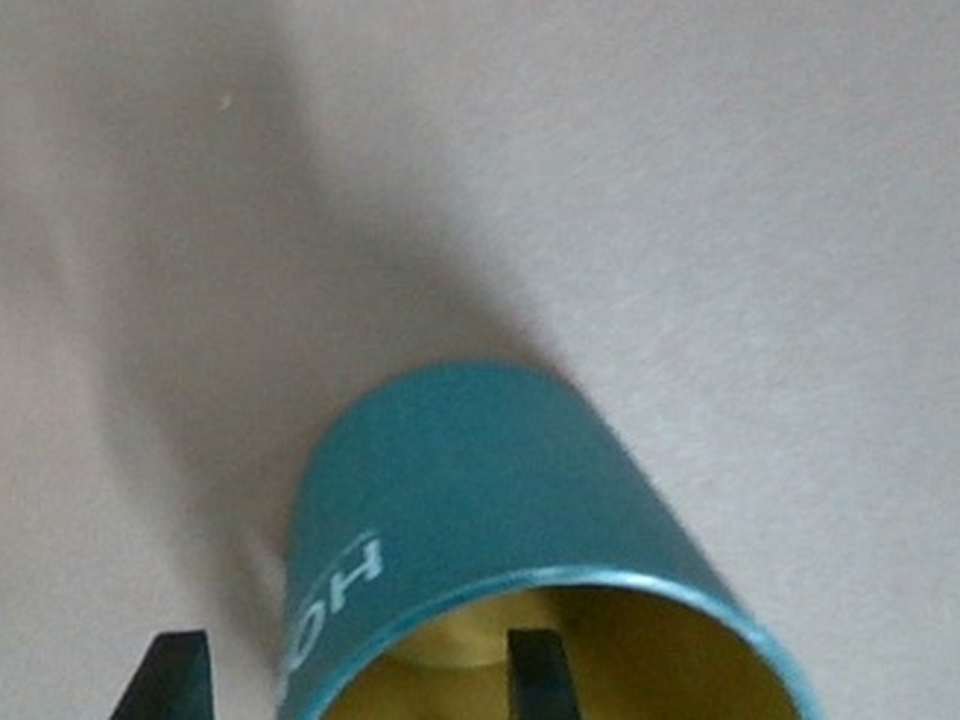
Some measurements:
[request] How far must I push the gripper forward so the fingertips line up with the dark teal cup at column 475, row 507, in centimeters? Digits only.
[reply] 1.1
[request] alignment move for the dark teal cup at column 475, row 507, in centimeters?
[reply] right by 1.7 and up by 2.3
